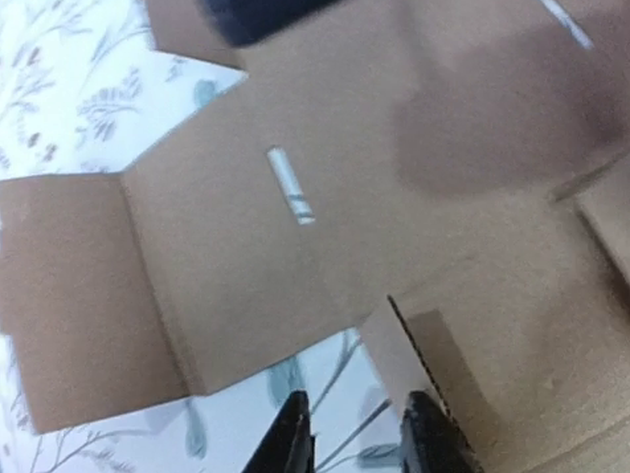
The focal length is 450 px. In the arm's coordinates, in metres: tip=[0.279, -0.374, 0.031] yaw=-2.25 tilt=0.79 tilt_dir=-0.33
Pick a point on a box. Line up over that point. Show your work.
Box: pixel (437, 117)
Spot straight below the gripper: (391, 393)
Error right in the picture ≈ 0.017 m
Error up in the picture ≈ 0.081 m
Picture right, in the arm's axes = (cos(yaw), sin(yaw)) = (cos(-2.25), sin(-2.25)) = (-0.628, -0.778)
Picture up, in the arm's axes = (-sin(yaw), cos(yaw)) = (0.778, -0.628)
Move = error right × picture right + error up × picture up = 0.017 × (-0.628, -0.778) + 0.081 × (0.778, -0.628) = (0.052, -0.064) m
Target = tip + move = (0.279, -0.374) + (0.052, -0.064) = (0.331, -0.438) m
Distance to move = √(0.052² + (-0.064)²) = 0.082 m
Lined up already (within 0.02 m)? 0.082 ≥ 0.02, so no
